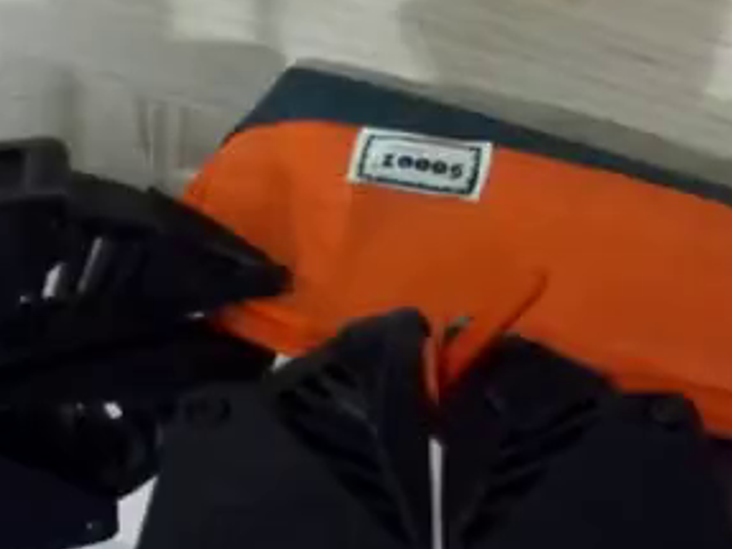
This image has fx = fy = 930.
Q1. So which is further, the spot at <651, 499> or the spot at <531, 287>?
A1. spot at <531, 287>

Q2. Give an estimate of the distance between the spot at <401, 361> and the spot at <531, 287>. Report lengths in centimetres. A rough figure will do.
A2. 6

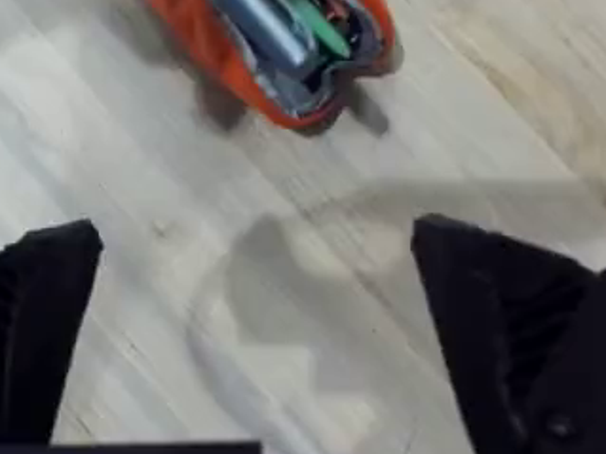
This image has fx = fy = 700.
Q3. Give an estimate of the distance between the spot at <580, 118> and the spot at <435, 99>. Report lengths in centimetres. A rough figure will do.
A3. 8

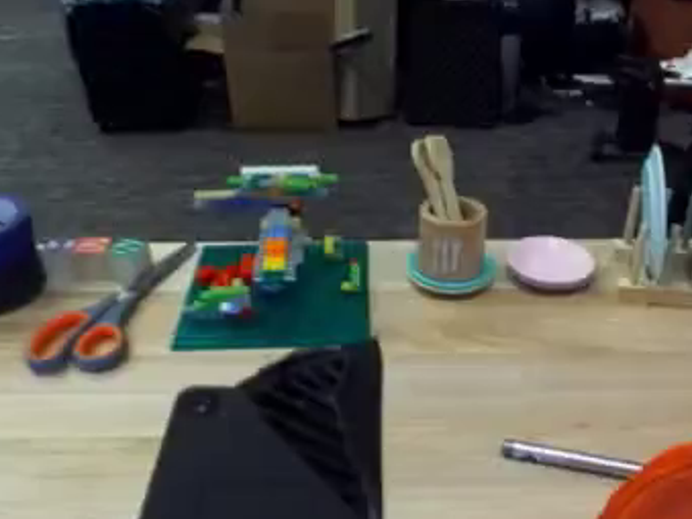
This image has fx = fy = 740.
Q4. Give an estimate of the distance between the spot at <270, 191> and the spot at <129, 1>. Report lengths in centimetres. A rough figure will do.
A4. 274

